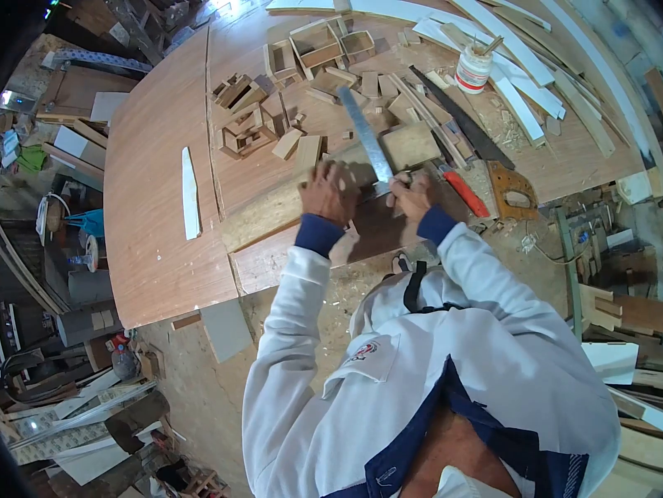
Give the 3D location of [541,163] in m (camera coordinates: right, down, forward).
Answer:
(0.503, -0.216, 0.437)

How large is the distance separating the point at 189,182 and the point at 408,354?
0.75 m

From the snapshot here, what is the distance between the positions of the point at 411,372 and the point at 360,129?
1.412ft

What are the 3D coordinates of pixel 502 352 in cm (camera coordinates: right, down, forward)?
(17.8, 10.8, 20.6)

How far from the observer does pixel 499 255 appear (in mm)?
1139

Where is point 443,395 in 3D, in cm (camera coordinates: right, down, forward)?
(9.5, 12.6, 17.7)

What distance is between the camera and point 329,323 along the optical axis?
1.37 metres

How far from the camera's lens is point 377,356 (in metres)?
0.29

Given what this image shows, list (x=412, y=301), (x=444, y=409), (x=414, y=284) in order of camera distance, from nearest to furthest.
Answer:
(x=444, y=409), (x=412, y=301), (x=414, y=284)

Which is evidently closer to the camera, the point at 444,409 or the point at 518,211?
the point at 444,409

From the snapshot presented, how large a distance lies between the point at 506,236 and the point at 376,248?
3.316 ft

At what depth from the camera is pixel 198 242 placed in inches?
26.70

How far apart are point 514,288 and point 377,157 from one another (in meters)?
0.33

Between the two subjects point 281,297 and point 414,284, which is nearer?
point 281,297

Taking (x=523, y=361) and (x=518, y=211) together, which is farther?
(x=518, y=211)

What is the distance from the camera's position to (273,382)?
0.30 meters

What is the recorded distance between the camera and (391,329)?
1.157 ft

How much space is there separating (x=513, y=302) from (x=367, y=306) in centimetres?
27.3

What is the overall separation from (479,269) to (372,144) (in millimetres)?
296

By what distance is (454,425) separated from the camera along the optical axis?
0.15 metres

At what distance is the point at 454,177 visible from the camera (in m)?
0.49

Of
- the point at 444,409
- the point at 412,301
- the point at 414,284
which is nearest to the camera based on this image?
the point at 444,409

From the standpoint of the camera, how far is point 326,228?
41.5 centimetres
